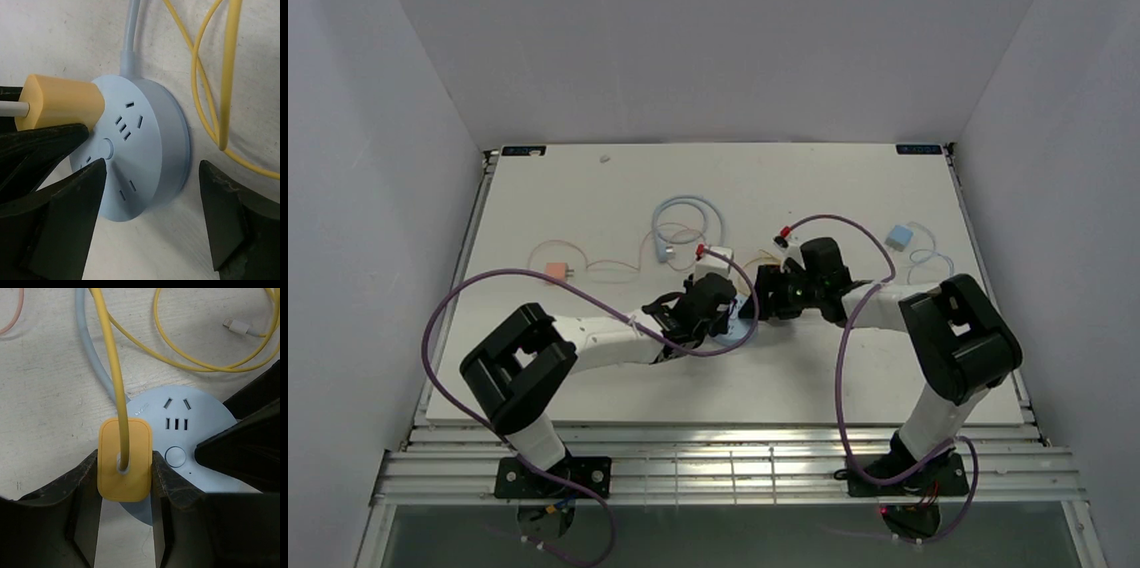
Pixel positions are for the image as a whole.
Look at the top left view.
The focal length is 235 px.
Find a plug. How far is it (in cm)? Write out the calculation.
Pixel: (60, 103)
Endpoints: (58, 77), (58, 125)
Span in the image = 125 - 77 = 48 px
Actual span ≈ 2.8 cm
Distance = focal length · actual span / span in the image = 235 · 2.8 / 48 = 13.7 cm
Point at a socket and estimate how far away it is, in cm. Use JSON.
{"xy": [144, 154], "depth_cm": 13.8}
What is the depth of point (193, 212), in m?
0.16
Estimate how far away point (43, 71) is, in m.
0.26
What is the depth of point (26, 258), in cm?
6.6
